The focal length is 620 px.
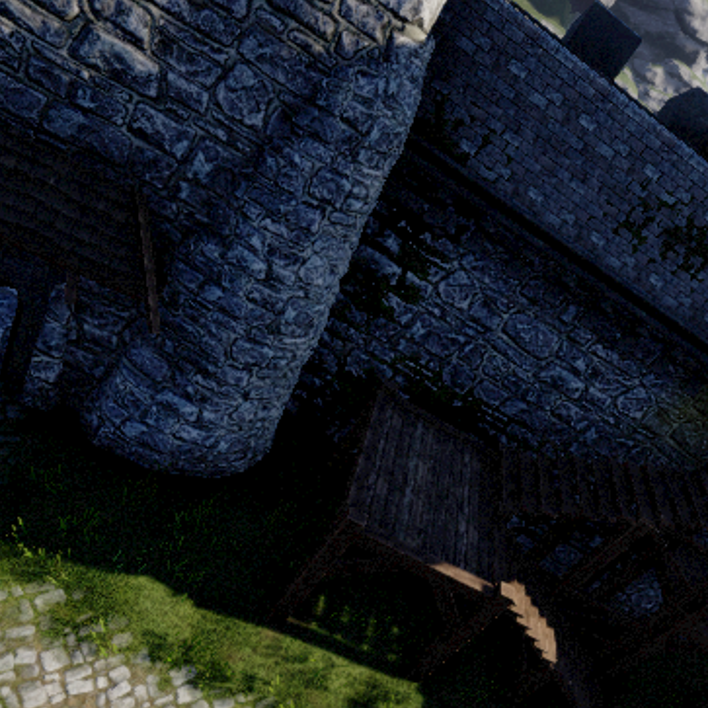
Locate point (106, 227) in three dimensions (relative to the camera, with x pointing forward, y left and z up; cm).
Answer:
(1078, 381, 194)

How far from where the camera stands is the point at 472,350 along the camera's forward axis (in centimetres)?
1400

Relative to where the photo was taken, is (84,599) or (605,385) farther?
(605,385)

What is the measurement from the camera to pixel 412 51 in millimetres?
9629

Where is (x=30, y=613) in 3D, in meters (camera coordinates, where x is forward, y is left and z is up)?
(10.29, 4.97, -4.11)

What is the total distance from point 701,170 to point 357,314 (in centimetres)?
741

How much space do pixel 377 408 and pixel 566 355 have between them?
4.54m

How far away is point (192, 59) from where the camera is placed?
9.80m

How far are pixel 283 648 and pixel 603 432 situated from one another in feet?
28.5

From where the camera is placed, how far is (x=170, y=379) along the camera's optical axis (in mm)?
12431

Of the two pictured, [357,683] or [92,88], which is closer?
[92,88]

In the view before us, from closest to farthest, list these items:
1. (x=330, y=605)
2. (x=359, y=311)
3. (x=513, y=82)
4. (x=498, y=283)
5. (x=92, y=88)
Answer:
1. (x=92, y=88)
2. (x=513, y=82)
3. (x=330, y=605)
4. (x=498, y=283)
5. (x=359, y=311)

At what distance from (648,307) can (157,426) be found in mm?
10021

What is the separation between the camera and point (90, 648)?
33.4 ft

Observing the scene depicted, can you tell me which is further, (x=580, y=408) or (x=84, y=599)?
(x=580, y=408)

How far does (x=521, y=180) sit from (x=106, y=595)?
33.5 ft

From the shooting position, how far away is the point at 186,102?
10142mm

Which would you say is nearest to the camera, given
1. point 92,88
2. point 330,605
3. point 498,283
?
point 92,88

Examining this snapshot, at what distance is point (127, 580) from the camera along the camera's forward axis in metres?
11.0

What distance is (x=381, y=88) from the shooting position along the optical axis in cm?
971

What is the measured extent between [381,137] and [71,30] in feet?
14.6

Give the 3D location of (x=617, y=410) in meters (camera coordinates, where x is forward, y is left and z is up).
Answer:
(14.01, -6.29, -1.35)

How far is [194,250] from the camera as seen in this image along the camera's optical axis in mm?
11276
